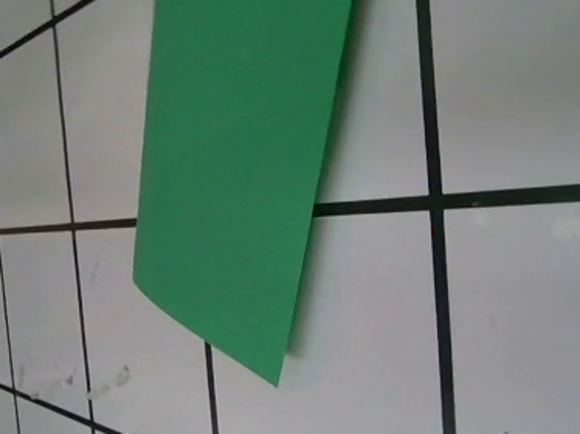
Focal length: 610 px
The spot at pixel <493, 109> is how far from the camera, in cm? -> about 14.8 cm
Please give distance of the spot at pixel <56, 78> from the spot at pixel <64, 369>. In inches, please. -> about 5.9 in
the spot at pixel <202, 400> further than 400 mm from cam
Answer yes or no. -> no
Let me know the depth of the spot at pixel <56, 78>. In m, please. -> about 0.299 m
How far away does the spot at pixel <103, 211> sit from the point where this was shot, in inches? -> about 10.9 in
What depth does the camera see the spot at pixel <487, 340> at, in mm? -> about 152 mm
